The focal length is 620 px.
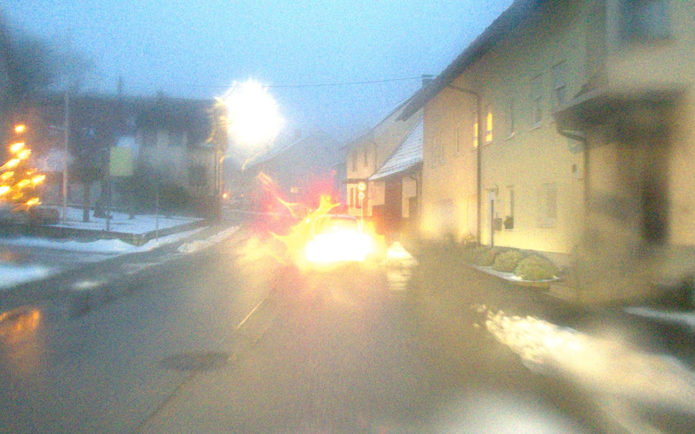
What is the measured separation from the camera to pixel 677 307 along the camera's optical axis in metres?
9.44

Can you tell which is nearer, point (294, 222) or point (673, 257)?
point (673, 257)

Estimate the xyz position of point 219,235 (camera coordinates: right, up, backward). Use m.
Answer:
(-6.16, -0.86, -30.32)

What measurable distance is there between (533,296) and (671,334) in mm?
3511

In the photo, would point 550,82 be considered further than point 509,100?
No

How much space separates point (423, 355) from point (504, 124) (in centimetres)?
1353

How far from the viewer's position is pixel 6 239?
21.2 metres

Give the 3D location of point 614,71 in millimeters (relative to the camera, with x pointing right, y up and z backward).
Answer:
(5414, 2821, -12594)

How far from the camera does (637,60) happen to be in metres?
11.8

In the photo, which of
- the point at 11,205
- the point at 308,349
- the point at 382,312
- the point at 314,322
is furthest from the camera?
the point at 11,205

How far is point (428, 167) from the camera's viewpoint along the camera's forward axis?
96.3 ft

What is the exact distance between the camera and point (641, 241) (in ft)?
38.8

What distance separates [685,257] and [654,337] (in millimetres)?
3273

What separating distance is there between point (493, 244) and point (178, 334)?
14.2 metres

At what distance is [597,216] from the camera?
43.7 feet

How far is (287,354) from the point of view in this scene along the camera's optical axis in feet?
22.4

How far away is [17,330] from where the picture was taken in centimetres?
819

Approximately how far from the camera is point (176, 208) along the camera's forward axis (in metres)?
40.7

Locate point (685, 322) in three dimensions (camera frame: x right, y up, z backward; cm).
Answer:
(459, -137, -843)

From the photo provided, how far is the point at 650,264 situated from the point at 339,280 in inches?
281

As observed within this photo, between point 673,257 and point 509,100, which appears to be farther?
point 509,100

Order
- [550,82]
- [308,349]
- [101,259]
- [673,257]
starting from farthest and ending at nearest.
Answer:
[101,259], [550,82], [673,257], [308,349]

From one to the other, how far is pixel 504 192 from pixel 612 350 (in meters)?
13.1
